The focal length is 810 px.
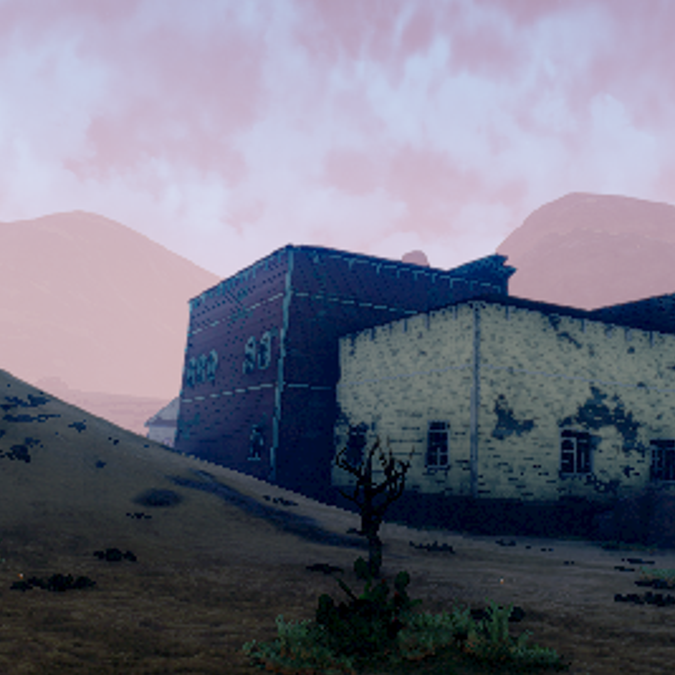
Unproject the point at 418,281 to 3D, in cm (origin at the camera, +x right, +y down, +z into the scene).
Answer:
(397, -282, 3909)

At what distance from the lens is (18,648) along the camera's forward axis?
636 centimetres

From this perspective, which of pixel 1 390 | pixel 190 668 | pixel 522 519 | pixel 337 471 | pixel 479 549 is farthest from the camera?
pixel 337 471

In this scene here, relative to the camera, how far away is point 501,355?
2652 centimetres

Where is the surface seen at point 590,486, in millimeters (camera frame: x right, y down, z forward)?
(8353, 4750, 27422)

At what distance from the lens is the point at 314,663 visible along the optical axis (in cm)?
620

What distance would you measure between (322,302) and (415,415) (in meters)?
9.53

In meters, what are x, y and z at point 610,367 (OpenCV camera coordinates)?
(9.56, 0.94, 28.48)

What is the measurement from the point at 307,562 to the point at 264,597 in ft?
12.7

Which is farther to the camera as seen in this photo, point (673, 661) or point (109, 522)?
point (109, 522)

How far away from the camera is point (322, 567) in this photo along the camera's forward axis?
12.3m

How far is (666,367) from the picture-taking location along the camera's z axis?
2965 centimetres

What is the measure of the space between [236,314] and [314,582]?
31802 mm

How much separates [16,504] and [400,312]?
1004 inches

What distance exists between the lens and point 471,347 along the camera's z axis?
2631cm

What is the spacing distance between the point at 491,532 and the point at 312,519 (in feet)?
32.0

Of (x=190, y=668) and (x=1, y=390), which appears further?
(x=1, y=390)

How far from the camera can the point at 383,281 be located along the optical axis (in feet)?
125

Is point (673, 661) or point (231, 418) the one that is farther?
point (231, 418)

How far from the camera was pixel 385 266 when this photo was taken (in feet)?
126

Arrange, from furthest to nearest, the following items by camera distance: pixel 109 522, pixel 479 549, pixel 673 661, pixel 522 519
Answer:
pixel 522 519
pixel 479 549
pixel 109 522
pixel 673 661

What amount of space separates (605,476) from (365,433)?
9091mm

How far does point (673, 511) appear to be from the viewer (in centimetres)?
2447
